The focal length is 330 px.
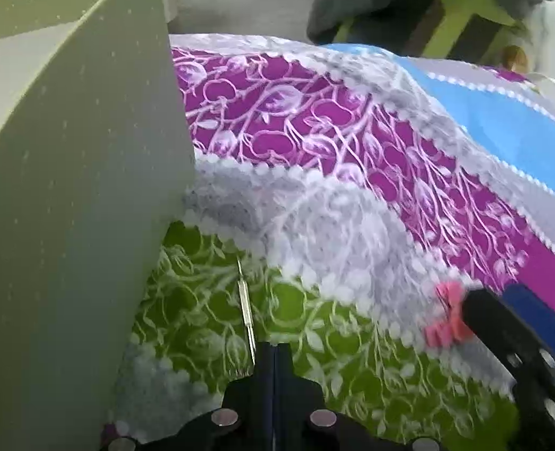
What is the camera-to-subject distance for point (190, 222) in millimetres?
146

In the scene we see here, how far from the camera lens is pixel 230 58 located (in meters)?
0.155

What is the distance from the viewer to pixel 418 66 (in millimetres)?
235

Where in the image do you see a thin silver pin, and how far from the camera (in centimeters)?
[246, 308], 13.2 centimeters

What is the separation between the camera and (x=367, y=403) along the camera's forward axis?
0.126m

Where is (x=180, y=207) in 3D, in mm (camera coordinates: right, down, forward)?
(-44, -9, 147)

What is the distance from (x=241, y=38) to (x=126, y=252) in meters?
0.157

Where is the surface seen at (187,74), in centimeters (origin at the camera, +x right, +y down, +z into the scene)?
(-4.6, -8.0, 15.5)

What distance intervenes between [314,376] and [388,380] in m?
0.039

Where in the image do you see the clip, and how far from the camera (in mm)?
(453,326), 141 mm

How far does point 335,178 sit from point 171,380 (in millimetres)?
114

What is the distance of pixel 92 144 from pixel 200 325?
0.299 feet

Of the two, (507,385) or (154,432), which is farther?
(507,385)

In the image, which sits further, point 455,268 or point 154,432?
point 455,268

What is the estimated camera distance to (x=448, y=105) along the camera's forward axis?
20.7cm

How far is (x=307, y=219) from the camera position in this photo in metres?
0.139

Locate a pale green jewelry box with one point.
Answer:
(28, 239)

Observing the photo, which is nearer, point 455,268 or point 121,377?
point 121,377

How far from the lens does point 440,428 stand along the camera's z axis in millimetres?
128

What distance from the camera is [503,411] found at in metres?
0.134
